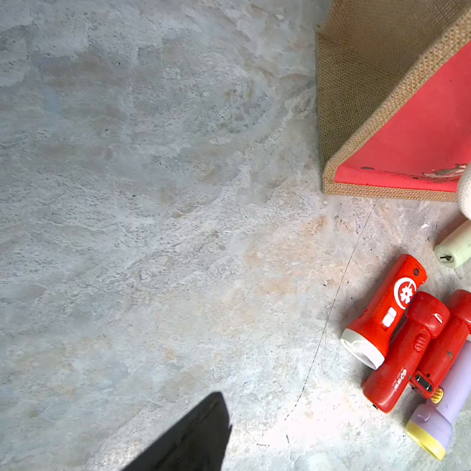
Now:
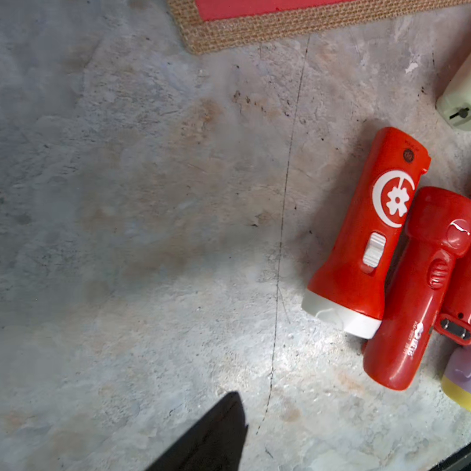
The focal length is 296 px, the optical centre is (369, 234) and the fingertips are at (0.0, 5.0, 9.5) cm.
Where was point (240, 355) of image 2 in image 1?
[293, 360]
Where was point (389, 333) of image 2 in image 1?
[384, 373]
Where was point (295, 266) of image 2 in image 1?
[338, 315]
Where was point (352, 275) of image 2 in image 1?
[375, 325]
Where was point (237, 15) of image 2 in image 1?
[349, 183]
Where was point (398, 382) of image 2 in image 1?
[384, 405]
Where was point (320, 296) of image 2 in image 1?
[356, 332]
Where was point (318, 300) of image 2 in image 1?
[354, 334]
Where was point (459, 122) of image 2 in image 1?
[444, 262]
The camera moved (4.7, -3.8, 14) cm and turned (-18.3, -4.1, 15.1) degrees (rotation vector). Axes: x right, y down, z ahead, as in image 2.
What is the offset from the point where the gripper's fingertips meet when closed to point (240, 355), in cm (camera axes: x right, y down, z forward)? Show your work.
Same point in image 1: (293, 360)
Lens distortion: small
Corrected for the turn = (293, 360) rotated by (18.3, 4.1, -15.1) degrees = (341, 270)
Disparity in x = 341 - 240 = 101 px
Pixels from centre = 341 - 369 = -28 px
Depth = (focal length * move right - pixels from centre * move ahead) / disparity = (296 * 4.7 - (-28) * 14) / 101 = (1391.2 - (-392)) / 101 = 1783.2 / 101 = 17.7 cm
Right of the camera ~ -7.7 cm
Down from the camera ~ 6.7 cm
From the fingertips = (right, down, depth) - fingertips = (-7.7, 6.7, 17.7) - (0.0, 5.0, 9.5) = (-7.7, 1.7, 8.2) cm
Between the fingers? no
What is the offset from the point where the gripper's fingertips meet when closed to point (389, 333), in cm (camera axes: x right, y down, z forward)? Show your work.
Same point in image 1: (384, 373)
Lens distortion: small, but non-square pixels can throw off triangulation
Depth by eye ~ 18.4 cm
Right of the camera ~ 1.3 cm
Down from the camera ~ 5.8 cm
From the fingertips = (right, down, depth) - fingertips = (1.3, 5.8, 18.4) - (0.0, 5.0, 9.5) = (1.3, 0.8, 8.9) cm
Between the fingers? no
